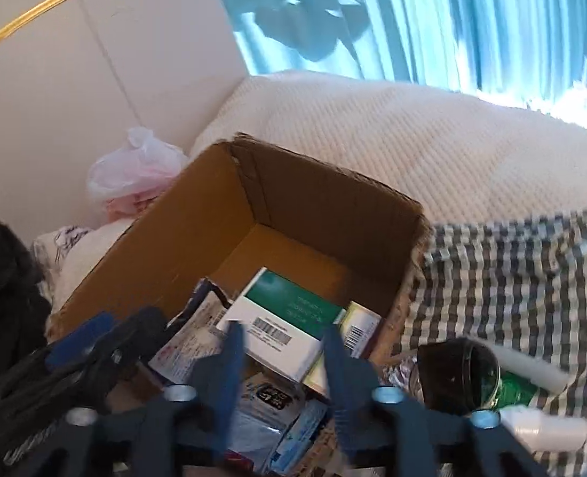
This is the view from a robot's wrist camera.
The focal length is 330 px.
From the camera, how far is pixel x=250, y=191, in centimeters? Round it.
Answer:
38
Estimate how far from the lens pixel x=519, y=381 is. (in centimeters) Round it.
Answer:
23
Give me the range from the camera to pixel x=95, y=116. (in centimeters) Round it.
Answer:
59
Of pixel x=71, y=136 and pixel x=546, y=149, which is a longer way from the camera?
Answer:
pixel x=71, y=136
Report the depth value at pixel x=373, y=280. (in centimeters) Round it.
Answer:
35
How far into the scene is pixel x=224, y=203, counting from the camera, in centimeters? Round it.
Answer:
37
